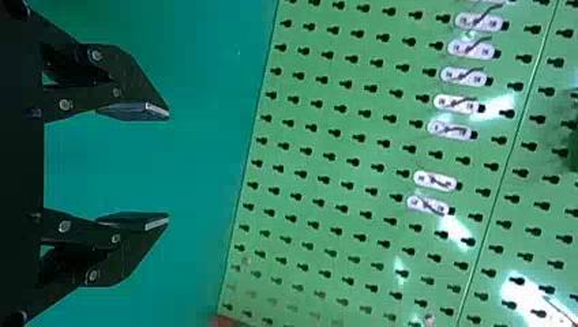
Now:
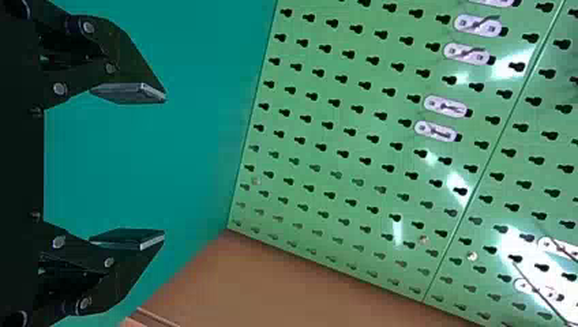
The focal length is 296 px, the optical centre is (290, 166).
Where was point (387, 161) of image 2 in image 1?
[382, 236]
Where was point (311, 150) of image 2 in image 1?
[303, 227]
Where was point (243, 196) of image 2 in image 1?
[234, 278]
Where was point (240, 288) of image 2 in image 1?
out of view
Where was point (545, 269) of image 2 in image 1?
out of view
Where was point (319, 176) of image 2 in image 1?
[313, 254]
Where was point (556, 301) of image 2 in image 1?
out of view
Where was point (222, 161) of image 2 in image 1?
[211, 246]
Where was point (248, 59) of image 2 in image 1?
[235, 142]
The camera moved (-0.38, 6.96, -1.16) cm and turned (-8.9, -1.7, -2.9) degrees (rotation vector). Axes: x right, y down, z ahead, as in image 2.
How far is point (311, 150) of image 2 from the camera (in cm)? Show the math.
Same point in image 1: (303, 227)
Lens distortion: small
Corrected for the turn = (303, 227) rotated by (8.9, 1.7, 2.9) degrees = (310, 181)
Parallax in y = 181 - 150 = 31 px
Pixels from centre = 181 - 166 = 15 px
Depth = (focal length * move down - pixels from centre * move ahead) / parallax = (296 * 6.96 - 15 * (-1.16)) / 31 = (2060.16 - (-17.4)) / 31 = 2077.56 / 31 = 67.0 cm
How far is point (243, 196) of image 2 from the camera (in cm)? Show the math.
Same point in image 1: (234, 278)
Lens distortion: small
Corrected for the turn = (234, 278) rotated by (8.9, 1.7, 2.9) degrees = (241, 225)
Parallax in y = 225 - 196 = 29 px
Pixels from centre = 225 - 166 = 59 px
Depth = (focal length * move down - pixels from centre * move ahead) / parallax = (296 * 6.96 - 59 * (-1.16)) / 29 = (2060.16 - (-68.44)) / 29 = 2128.6 / 29 = 73.4 cm
